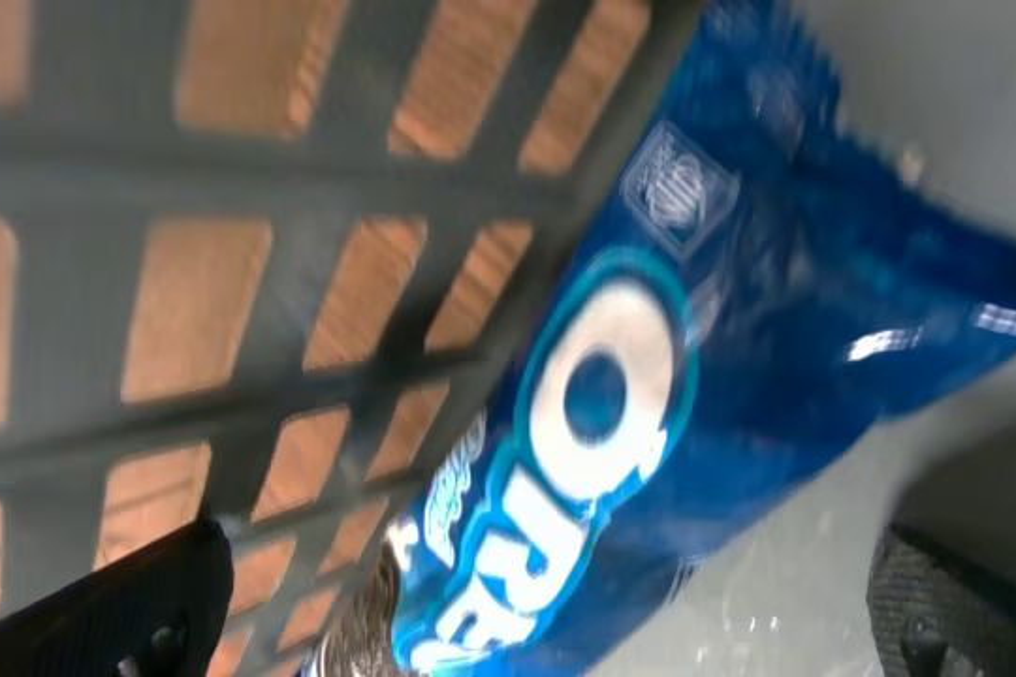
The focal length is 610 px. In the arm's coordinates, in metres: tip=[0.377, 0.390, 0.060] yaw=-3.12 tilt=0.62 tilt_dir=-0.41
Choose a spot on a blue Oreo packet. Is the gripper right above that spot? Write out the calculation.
Blue Oreo packet: pixel (781, 303)
Spot straight below the gripper: (563, 536)
Gap right in the picture ≈ 0.029 m
Gap up in the picture ≈ 0.040 m
Picture right, in the arm's axes = (cos(yaw), sin(yaw)) = (cos(-3.12), sin(-3.12)) = (-1.000, -0.022)
Picture up, in the arm's axes = (-sin(yaw), cos(yaw)) = (0.022, -1.000)
Move = gap right × picture right + gap up × picture up = 0.029 × (-1.000, -0.022) + 0.040 × (0.022, -1.000) = (-0.028, -0.041) m
New position = tip + move = (0.377, 0.390) + (-0.028, -0.041) = (0.349, 0.349) m
Distance to move = √((-0.028)² + (-0.041)²) = 0.050 m
Lined up (within 0.02 m)? 0.050 ≥ 0.02, so no
